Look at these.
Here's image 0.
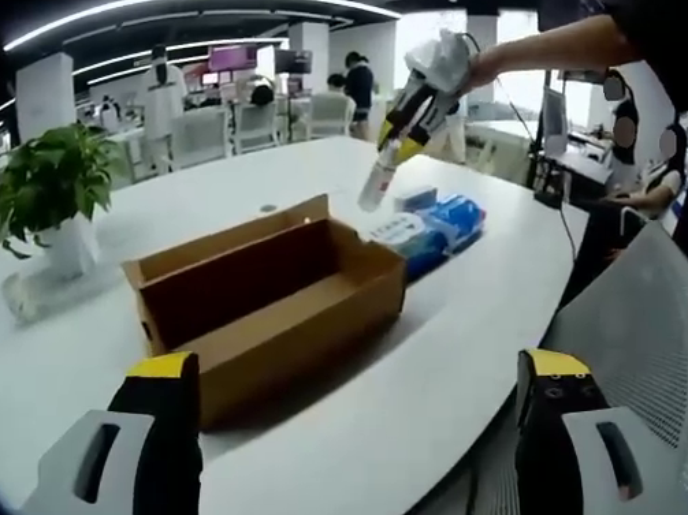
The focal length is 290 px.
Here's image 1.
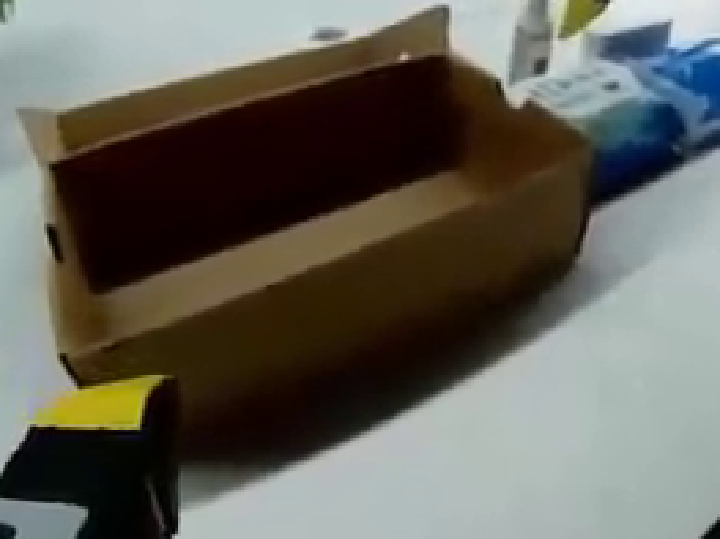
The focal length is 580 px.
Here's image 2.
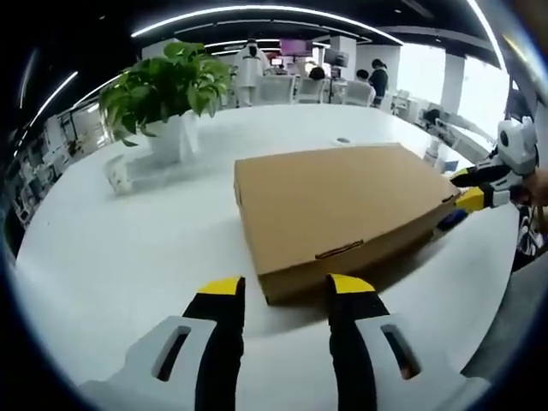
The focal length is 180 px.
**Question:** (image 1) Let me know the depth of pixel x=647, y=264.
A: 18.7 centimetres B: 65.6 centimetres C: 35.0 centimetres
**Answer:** C

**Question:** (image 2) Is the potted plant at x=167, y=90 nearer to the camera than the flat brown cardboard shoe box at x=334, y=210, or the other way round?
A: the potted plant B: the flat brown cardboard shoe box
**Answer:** B

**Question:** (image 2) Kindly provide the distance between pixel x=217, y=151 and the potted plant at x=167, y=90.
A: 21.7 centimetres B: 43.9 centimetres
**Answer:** A

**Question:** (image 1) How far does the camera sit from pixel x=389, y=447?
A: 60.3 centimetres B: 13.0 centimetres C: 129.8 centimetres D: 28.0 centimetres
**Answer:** D

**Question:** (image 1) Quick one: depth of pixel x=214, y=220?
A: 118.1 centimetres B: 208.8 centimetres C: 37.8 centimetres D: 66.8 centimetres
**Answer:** C

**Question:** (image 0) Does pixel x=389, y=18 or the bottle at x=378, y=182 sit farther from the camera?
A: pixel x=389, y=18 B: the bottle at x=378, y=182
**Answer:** A

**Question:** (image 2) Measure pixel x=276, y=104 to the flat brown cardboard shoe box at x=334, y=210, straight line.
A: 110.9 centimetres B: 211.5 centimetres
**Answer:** B

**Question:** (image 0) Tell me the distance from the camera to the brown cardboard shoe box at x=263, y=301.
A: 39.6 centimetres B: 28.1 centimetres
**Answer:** A

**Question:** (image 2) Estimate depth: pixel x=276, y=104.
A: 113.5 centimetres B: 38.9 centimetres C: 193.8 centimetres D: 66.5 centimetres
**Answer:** C

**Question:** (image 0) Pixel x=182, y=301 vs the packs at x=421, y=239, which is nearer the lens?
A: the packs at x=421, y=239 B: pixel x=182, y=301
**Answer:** B

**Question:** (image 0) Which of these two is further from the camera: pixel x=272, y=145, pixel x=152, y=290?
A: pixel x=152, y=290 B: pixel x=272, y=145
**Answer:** B

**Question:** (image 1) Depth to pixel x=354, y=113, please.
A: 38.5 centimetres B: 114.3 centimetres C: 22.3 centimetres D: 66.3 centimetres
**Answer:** A

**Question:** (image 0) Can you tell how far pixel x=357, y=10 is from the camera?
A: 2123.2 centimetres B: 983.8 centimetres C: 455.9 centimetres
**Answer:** C

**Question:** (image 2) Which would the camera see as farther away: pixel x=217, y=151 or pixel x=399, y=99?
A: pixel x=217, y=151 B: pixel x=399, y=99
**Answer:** B

